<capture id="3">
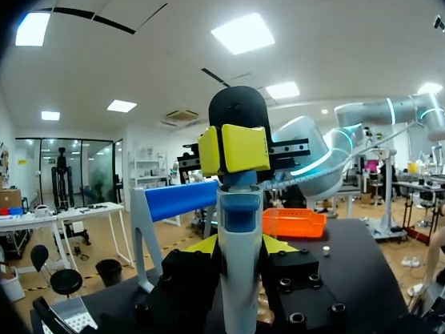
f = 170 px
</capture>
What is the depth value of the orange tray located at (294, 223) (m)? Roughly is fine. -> It's about 0.6 metres away.
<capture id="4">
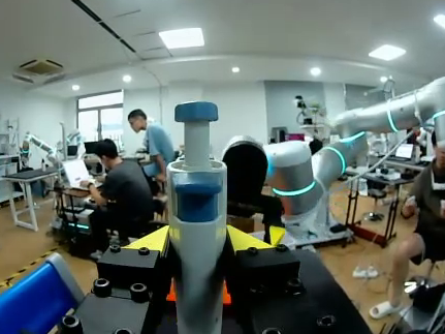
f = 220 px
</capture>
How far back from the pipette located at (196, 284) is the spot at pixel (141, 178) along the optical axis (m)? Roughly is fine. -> 1.7 metres.
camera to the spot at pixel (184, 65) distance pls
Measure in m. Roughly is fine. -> Depth: 3.9 metres.
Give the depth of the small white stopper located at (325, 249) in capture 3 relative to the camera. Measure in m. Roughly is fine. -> 0.4 metres.
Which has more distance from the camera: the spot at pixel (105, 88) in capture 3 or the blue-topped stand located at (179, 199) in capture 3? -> The spot at pixel (105, 88) in capture 3 is the more distant one.
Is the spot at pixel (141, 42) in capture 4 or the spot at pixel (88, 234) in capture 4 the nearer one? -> That would be the spot at pixel (88, 234) in capture 4.
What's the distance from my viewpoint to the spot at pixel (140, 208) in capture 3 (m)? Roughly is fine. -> The spot at pixel (140, 208) in capture 3 sits about 0.3 metres away.
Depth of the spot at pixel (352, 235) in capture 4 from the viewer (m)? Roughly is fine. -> Depth: 2.1 metres.
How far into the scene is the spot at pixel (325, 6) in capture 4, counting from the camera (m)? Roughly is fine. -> 1.9 metres or so.
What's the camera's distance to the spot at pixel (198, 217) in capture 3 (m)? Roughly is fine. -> I'd estimate 3.1 metres.
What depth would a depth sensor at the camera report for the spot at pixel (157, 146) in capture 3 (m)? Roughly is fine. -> It's about 5.2 metres away.
